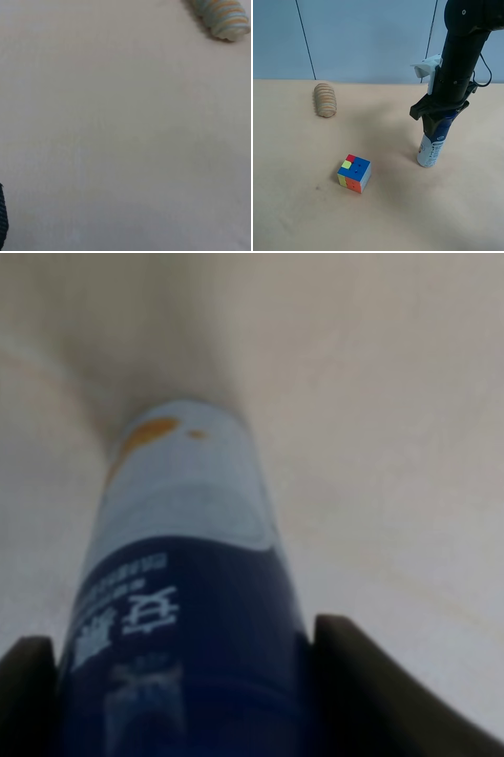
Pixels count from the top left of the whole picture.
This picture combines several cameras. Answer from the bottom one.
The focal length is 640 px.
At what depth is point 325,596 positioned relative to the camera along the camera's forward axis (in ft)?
0.843

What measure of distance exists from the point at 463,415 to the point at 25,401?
150mm

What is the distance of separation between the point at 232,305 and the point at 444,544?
12.1 centimetres

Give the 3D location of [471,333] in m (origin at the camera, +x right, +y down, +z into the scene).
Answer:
(0.072, -0.056, 0.217)

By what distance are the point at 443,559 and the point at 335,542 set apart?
0.044 metres

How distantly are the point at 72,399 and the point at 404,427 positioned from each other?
0.375 ft

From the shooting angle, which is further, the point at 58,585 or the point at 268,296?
the point at 58,585

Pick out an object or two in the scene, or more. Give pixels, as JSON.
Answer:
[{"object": "bottle", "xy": [189, 600]}]

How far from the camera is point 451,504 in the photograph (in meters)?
0.244

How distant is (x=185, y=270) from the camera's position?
0.202 m

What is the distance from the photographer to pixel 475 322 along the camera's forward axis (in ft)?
0.708

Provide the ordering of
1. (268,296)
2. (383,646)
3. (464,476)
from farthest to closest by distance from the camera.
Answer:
(383,646), (464,476), (268,296)

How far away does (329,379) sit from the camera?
8.66 inches

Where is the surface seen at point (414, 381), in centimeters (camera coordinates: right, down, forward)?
(5.5, -4.2, 22.3)

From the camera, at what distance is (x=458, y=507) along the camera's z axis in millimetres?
245

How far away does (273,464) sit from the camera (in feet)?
0.759

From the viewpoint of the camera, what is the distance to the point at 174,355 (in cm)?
21.3

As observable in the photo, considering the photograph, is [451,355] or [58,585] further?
[58,585]
